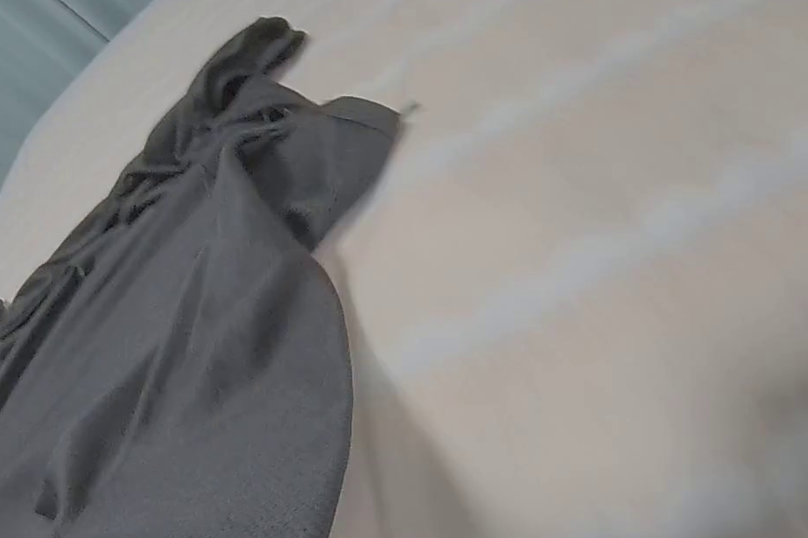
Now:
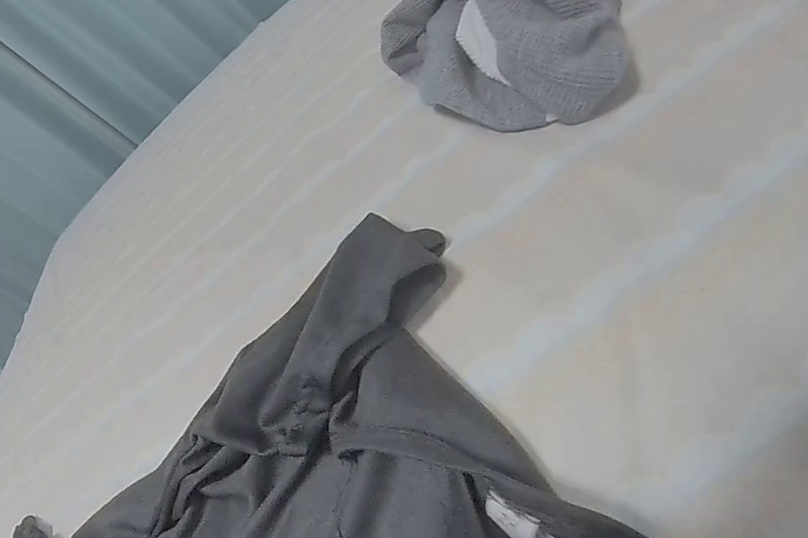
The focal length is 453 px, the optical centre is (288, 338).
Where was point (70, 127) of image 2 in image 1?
[52, 19]
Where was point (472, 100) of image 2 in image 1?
out of view
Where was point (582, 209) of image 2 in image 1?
[408, 15]
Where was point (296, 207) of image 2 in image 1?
hidden
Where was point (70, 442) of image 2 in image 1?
[22, 267]
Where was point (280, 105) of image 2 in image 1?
out of view
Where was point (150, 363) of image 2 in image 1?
[92, 187]
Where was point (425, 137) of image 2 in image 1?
out of view
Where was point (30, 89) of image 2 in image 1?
out of view
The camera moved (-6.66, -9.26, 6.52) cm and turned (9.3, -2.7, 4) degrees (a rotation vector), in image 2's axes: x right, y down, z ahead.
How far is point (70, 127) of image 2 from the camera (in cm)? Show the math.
In image 1: (52, 19)
Lens distortion: too large to triangulate
Depth by eye ≈ 133.9 cm
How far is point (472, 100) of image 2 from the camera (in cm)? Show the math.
In image 1: out of view, so can't triangulate
Depth by eye ≈ 23.8 cm
